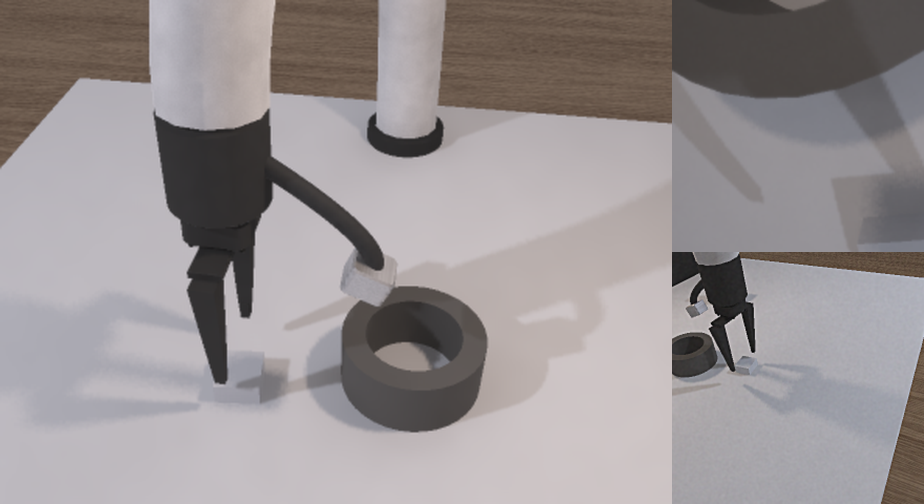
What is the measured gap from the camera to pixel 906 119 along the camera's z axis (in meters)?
0.116

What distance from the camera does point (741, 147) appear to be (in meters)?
0.142

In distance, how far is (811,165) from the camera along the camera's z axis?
0.440ft

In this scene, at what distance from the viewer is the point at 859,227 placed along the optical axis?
0.448 ft

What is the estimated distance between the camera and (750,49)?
0.075 m
